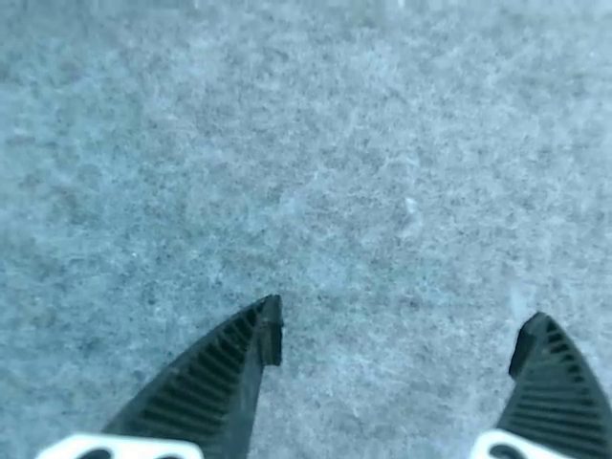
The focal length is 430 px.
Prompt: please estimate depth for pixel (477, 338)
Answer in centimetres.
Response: 13.5

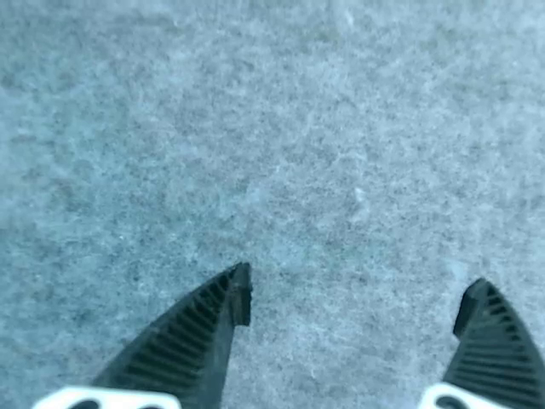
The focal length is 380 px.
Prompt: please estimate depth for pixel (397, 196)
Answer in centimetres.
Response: 14.2

